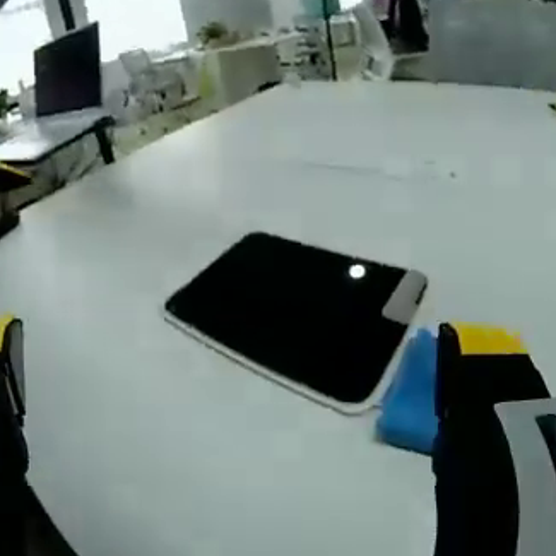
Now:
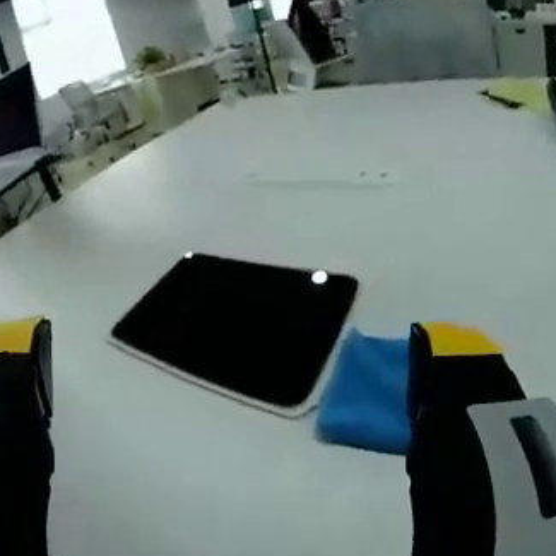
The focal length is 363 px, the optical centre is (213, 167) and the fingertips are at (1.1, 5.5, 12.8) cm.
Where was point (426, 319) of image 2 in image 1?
[465, 319]
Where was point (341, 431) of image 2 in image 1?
[401, 435]
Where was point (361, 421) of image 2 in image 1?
[421, 426]
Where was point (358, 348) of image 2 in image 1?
[424, 349]
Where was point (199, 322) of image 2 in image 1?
[259, 304]
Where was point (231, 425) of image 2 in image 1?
[285, 415]
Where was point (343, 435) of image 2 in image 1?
[402, 438]
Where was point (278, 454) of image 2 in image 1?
[331, 451]
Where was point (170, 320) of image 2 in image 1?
[227, 299]
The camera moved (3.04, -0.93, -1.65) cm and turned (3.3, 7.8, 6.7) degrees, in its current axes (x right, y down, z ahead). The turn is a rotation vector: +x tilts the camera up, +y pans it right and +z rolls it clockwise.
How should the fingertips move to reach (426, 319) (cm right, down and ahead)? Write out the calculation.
Match in image 1: (465, 319)
Lens distortion: too large to triangulate
Depth ≈ 26.0 cm
Right of the camera ≈ 18.9 cm
Down from the camera ≈ 13.5 cm
From the fingertips = (right, down, depth) - fingertips = (18.9, 13.5, 26.0) - (1.1, 5.5, 12.8) = (17.8, 8.0, 13.2) cm
Would the fingertips close on that exact spot? no
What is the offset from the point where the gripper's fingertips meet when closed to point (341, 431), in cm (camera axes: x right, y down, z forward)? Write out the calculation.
Match in image 1: (401, 435)
Lens distortion: too large to triangulate
Depth ≈ 18.6 cm
Right of the camera ≈ 8.7 cm
Down from the camera ≈ 18.0 cm
From the fingertips = (right, down, depth) - fingertips = (8.7, 18.0, 18.6) - (1.1, 5.5, 12.8) = (7.6, 12.5, 5.8) cm
Would the fingertips close on that exact spot? no
